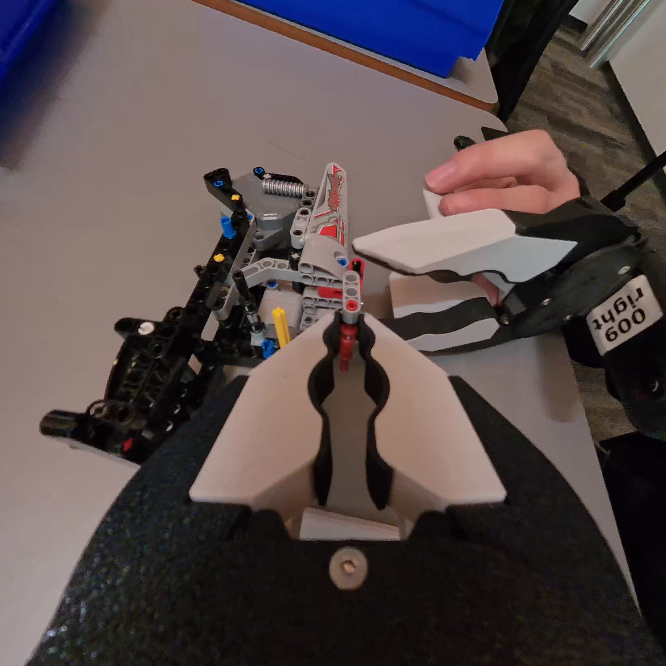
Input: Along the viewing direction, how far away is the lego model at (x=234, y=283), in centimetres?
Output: 14.7 centimetres
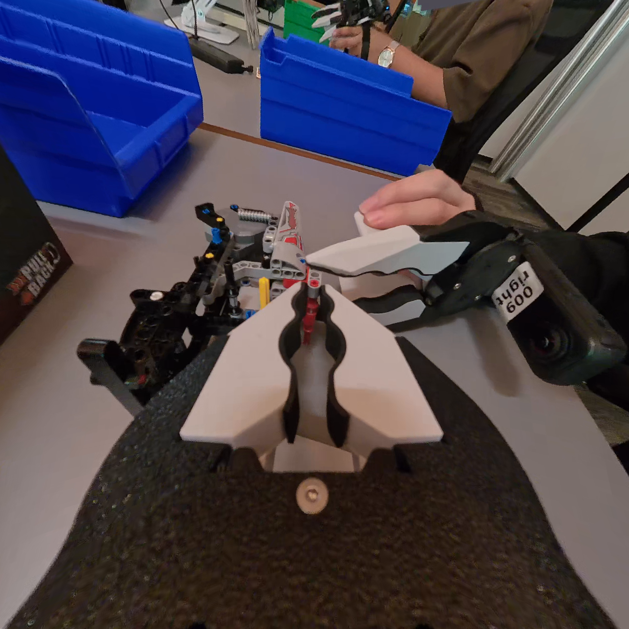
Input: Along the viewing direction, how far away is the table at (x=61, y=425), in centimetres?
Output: 13.8 centimetres
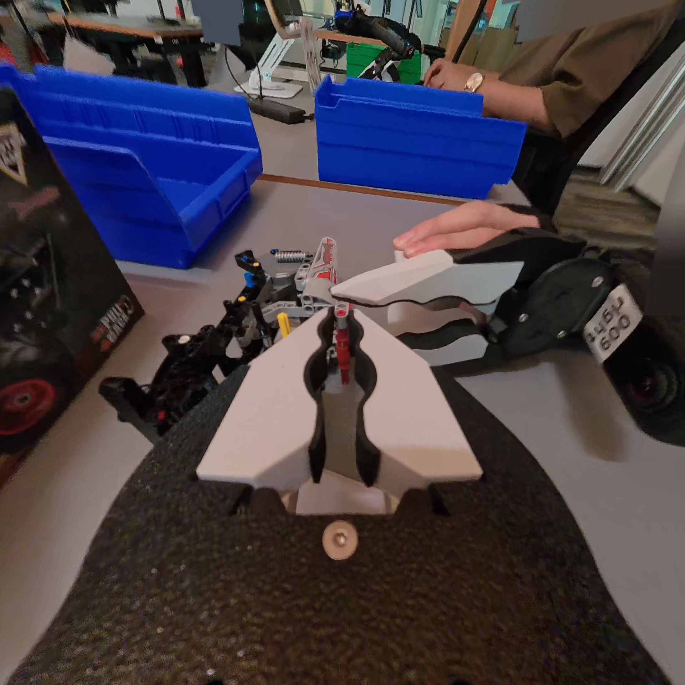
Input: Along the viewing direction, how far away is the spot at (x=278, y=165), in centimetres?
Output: 47.7 centimetres
